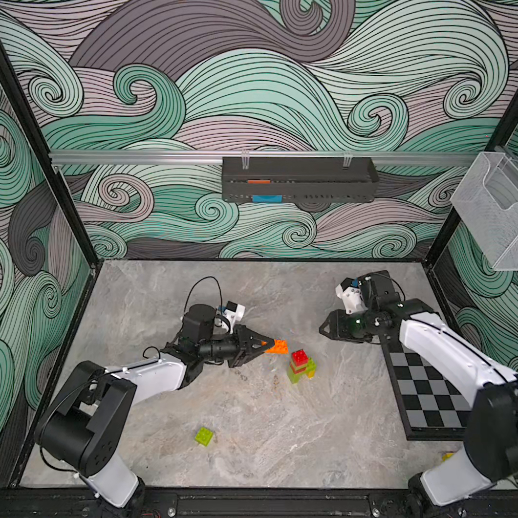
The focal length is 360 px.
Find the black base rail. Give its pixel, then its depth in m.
(510, 511), 0.760 m
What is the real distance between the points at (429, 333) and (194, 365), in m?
0.425
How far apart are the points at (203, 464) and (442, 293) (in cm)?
94.2
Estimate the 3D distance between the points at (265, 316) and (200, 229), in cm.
36.5
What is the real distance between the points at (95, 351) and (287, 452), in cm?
59.1
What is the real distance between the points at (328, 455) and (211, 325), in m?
0.421
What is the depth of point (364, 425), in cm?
87.3
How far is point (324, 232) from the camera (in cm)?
119.6
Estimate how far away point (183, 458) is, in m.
0.824
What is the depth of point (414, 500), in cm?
65.8
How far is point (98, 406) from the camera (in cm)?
51.6
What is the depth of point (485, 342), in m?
1.006
